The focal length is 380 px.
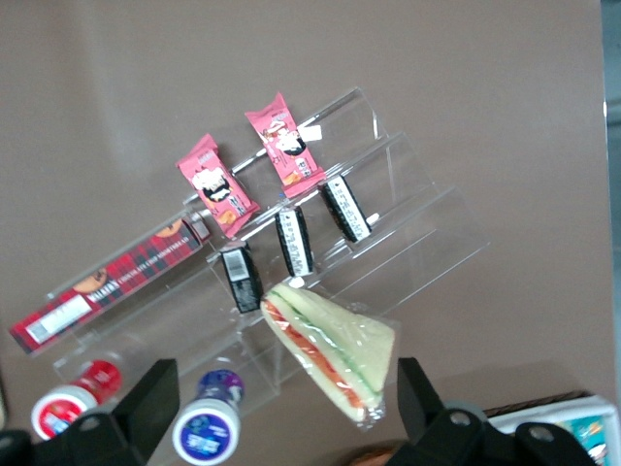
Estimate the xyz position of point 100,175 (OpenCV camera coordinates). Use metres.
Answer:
(-0.301, -0.082, 0.522)

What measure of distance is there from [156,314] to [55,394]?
0.172 m

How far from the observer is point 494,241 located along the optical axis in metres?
0.571

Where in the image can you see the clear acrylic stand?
[417,233]

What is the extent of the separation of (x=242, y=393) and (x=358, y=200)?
0.992ft

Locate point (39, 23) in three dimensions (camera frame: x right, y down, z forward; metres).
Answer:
(-0.370, -0.282, 0.498)

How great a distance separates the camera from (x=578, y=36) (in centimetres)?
55.0

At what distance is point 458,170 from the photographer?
1.825 ft

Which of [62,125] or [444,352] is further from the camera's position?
[444,352]

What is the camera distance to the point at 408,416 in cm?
12.3

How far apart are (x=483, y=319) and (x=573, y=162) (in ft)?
0.913

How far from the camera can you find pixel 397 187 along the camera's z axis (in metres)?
0.552

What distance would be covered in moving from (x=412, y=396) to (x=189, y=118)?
0.504 metres

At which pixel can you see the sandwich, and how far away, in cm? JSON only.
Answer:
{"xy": [330, 354], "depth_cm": 33.6}

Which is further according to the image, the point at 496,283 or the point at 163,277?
the point at 496,283

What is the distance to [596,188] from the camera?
1.884 ft

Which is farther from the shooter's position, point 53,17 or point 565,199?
point 565,199

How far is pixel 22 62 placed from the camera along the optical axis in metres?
0.501

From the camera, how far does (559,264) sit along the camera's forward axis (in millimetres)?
582
